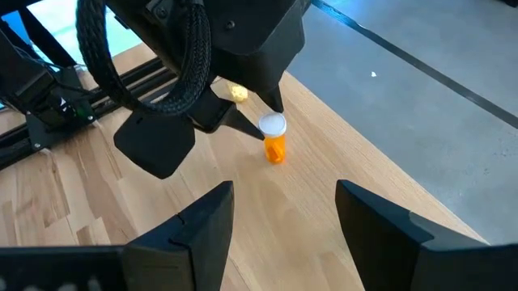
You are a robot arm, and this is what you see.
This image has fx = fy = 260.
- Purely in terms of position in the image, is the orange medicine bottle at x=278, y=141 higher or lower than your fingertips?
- higher
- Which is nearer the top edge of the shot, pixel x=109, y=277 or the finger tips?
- the finger tips
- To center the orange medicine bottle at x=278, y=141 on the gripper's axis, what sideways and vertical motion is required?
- right 3mm / down 32mm
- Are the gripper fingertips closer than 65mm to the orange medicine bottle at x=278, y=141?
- no
